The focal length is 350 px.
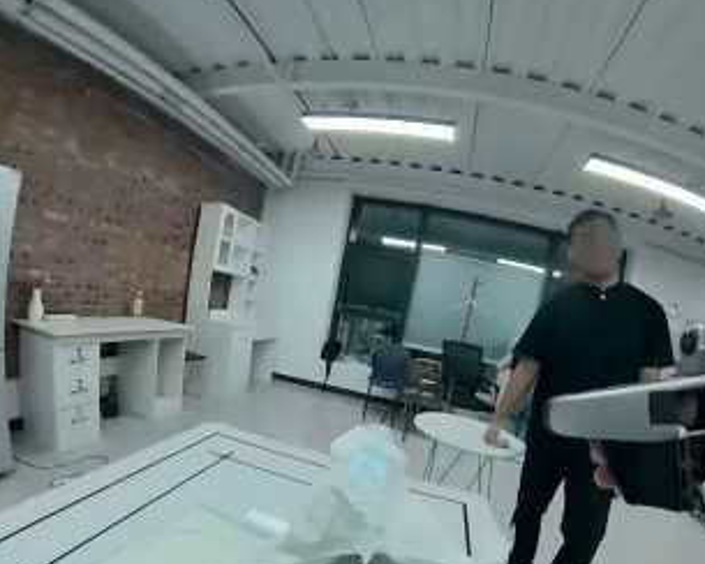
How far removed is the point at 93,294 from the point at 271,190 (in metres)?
2.77

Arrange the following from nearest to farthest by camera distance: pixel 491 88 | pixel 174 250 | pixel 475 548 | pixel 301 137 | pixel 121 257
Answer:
pixel 475 548 → pixel 491 88 → pixel 121 257 → pixel 174 250 → pixel 301 137

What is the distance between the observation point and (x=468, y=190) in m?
4.15

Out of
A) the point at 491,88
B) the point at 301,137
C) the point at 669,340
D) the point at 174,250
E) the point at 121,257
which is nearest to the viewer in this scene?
the point at 669,340

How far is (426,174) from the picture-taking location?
4.27 m

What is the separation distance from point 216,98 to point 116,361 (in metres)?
2.58

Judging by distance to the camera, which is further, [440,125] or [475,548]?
[440,125]

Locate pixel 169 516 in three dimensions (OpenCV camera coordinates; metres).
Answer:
(-0.249, 0.294, 0.357)

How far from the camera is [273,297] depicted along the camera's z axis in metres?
4.47

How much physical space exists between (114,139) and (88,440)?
2210 millimetres

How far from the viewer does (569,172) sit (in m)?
3.34

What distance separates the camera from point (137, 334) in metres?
2.20

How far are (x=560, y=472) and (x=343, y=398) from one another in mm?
3256

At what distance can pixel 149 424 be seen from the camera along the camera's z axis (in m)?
2.28

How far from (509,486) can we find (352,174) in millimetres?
3806

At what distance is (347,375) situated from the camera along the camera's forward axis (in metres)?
4.23

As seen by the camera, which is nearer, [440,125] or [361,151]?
[440,125]

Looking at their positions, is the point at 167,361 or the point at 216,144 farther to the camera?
the point at 216,144

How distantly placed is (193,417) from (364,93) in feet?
10.09

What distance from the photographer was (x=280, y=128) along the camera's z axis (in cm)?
384.1

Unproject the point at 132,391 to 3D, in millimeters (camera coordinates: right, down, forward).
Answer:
(-1763, 779, 2420)

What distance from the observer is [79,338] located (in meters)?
1.77

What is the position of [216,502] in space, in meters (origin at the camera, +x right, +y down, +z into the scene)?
(-0.202, 0.305, 0.411)
